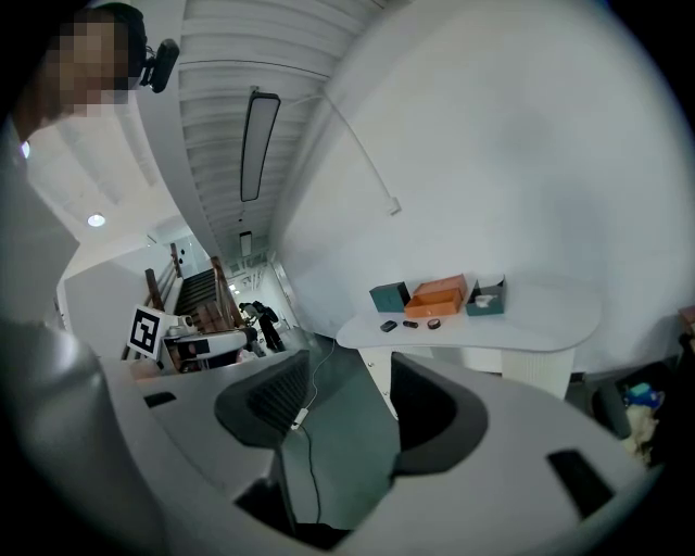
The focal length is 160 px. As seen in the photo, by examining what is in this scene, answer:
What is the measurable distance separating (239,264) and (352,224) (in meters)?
3.899

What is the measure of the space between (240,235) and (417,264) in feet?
8.687

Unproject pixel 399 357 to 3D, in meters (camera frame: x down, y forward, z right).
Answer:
(0.045, 0.083, 0.028)

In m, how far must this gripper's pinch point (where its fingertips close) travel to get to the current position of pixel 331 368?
2.336

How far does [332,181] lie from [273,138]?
2.732ft

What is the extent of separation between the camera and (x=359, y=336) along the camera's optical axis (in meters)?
0.797

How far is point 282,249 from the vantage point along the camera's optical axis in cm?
302.9

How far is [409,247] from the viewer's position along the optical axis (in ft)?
3.286

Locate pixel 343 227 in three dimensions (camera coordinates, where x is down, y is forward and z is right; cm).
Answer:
(-43.5, 142.8, -4.1)

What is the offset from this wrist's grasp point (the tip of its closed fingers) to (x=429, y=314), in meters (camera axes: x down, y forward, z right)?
(0.111, 0.544, 0.355)

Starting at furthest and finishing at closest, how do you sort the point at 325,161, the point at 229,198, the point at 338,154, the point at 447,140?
the point at 229,198 > the point at 325,161 > the point at 338,154 > the point at 447,140

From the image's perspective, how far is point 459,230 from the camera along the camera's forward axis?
73.0cm

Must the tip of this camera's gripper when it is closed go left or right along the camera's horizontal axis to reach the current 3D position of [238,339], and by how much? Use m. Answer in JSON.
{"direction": "left", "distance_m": 0.145}

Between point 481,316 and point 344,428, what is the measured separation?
1.397m

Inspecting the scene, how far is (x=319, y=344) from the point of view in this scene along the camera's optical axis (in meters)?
3.050

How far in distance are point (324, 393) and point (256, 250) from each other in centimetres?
348.2

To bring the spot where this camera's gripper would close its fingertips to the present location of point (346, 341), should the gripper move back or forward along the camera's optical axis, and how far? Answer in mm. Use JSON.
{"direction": "forward", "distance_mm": 696}

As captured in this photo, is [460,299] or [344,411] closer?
[460,299]

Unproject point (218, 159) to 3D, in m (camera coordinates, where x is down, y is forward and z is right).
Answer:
(-1.141, 1.140, -1.259)

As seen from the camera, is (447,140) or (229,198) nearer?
(447,140)

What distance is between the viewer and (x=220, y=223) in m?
2.181

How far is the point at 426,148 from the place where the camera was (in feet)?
2.216

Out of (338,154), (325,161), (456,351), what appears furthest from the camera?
(325,161)

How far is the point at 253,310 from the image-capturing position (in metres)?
4.323

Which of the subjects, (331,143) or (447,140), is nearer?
(447,140)

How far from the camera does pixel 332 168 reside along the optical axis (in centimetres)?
123.9

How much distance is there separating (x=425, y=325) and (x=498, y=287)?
1.220ft
